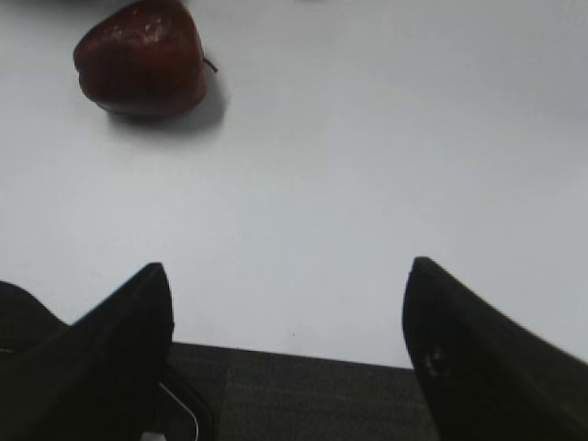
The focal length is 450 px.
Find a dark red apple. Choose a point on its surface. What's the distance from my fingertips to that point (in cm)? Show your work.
Where the fingertips would meet: pixel (291, 298), depth ≈ 12.1 cm
Dark red apple: pixel (143, 60), depth ≈ 26.5 cm
Ahead = object depth − fingertip depth = 26.5 − 12.1 = 14.4 cm
Right of the fingertips ≈ -8.8 cm
Down from the fingertips ≈ -10.9 cm
Straight-line distance = √(ahead² + right² + down²) = √(14.4² + (-8.8)² + (-10.9)²) = 20.1 cm
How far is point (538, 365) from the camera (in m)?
0.073
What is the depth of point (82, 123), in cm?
31.9
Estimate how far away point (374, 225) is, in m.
0.315
